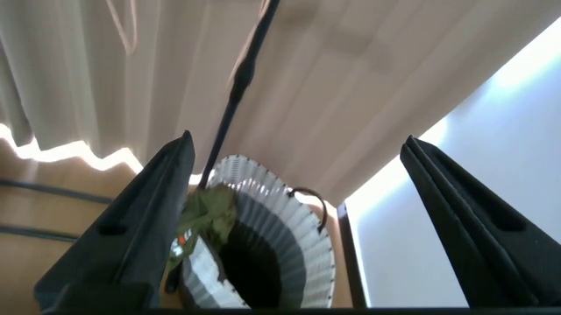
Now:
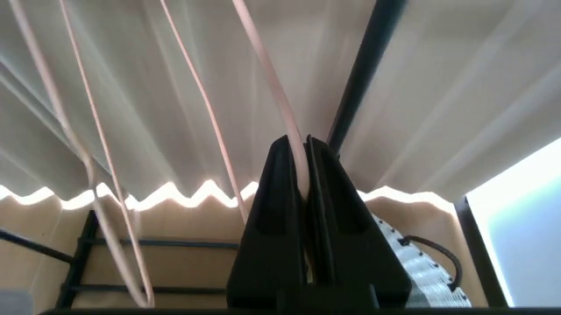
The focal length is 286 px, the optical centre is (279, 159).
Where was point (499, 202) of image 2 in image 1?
[366, 204]
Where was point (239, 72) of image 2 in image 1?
[184, 33]
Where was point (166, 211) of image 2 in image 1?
[71, 168]
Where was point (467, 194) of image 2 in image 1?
[345, 201]
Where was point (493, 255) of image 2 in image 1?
[359, 249]
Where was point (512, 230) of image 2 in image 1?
[372, 225]
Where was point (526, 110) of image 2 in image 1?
[384, 126]
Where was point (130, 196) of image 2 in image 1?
[33, 143]
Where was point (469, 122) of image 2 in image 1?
[349, 129]
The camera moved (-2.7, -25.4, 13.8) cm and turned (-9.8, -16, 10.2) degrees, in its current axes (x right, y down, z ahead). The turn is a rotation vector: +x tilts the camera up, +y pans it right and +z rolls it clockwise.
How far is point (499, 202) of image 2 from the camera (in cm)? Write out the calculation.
Same point in image 1: (366, 204)
Lens distortion: small
Without the rotation = (366, 204) rotated by (9.8, 16, -10.2) degrees = (466, 131)
Parallax in y = 131 - 202 = -71 px
Pixels from centre = 131 - 159 = -28 px
Depth = (focal length * move down - pixels from centre * move ahead) / parallax = (286 * (-25.4) - (-28) * 13.8) / (-71) = (-7264.4 - (-386.4)) / (-71) = -6878 / (-71) = 96.9 cm
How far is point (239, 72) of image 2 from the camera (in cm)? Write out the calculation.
Same point in image 1: (184, 33)
Lens distortion: small
Without the rotation = (184, 33) rotated by (9.8, 16, -10.2) degrees = (237, -7)
Parallax in y = -7 - 72 = -79 px
Pixels from centre = -7 - 159 = -166 px
Depth = (focal length * move down - pixels from centre * move ahead) / parallax = (286 * (-25.4) - (-166) * 13.8) / (-79) = (-7264.4 - (-2290.8)) / (-79) = -4973.6 / (-79) = 63.0 cm
